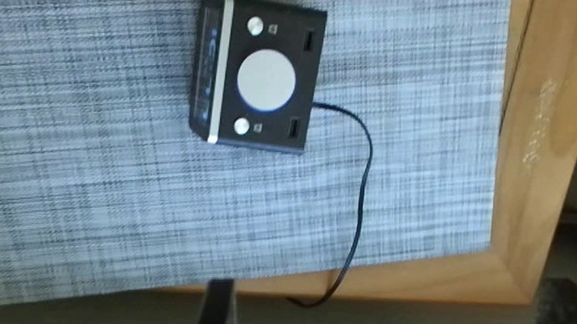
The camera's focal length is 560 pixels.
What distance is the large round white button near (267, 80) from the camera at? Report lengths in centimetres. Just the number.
38.2

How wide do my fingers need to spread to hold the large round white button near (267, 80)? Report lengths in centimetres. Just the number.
4.1

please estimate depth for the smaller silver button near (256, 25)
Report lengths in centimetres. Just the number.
37.1

